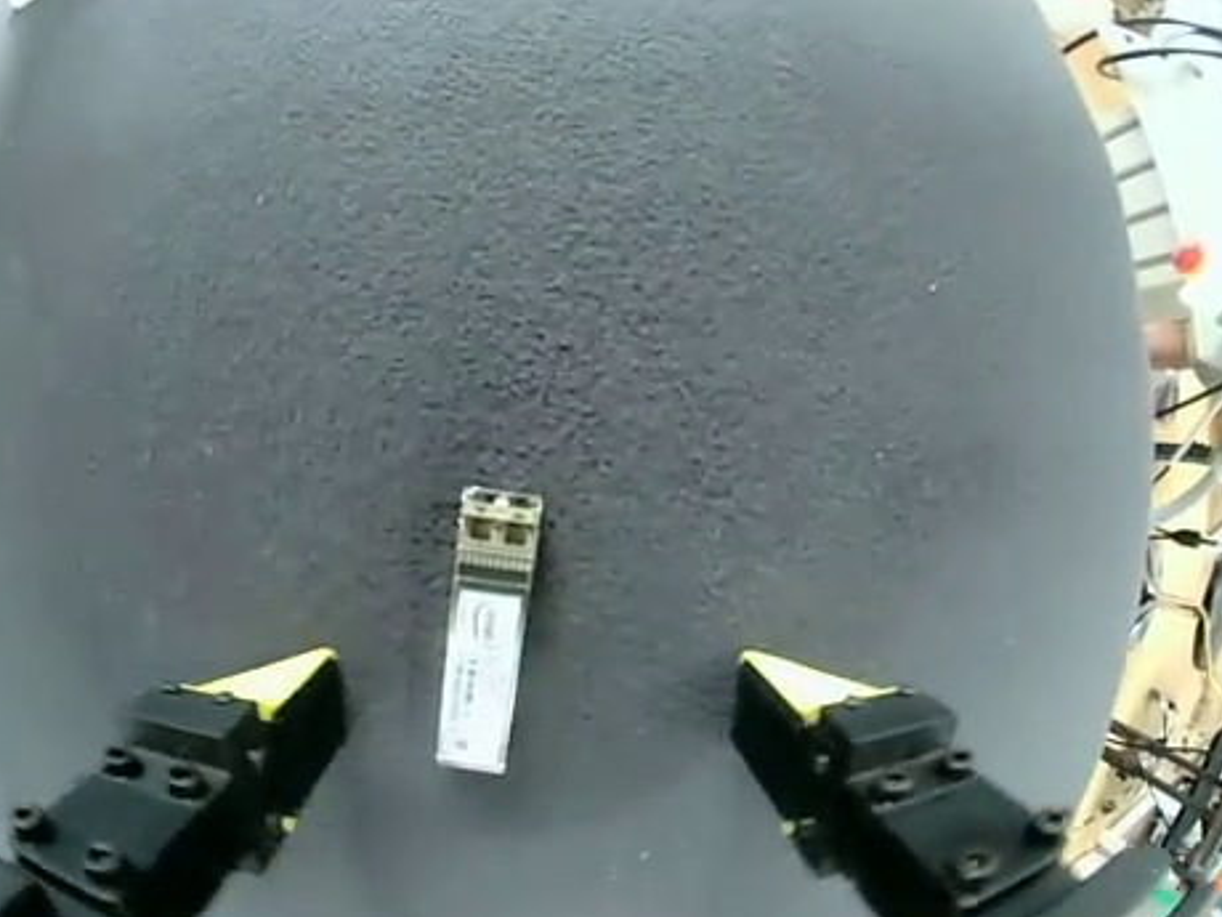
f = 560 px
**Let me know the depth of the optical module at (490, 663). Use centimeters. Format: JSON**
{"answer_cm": 9.4}

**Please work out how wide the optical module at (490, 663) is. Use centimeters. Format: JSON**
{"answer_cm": 1.3}

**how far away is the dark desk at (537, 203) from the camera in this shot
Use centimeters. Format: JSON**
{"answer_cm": 10.3}

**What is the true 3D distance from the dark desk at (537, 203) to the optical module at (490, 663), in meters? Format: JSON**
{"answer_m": 0.087}

